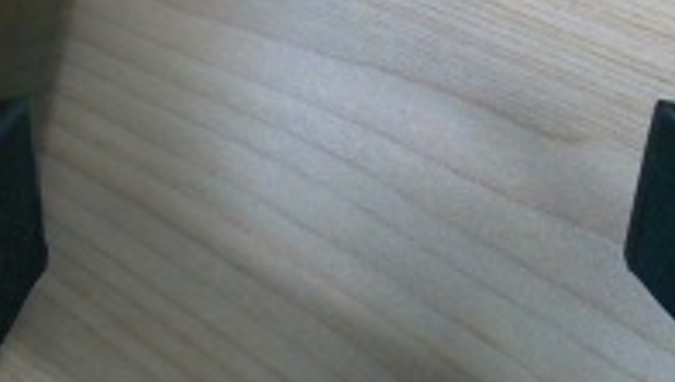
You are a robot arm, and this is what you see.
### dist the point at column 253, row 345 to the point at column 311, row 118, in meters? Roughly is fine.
0.05

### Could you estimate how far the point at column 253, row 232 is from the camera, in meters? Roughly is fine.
0.15

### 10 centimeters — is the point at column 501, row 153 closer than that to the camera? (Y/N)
N.

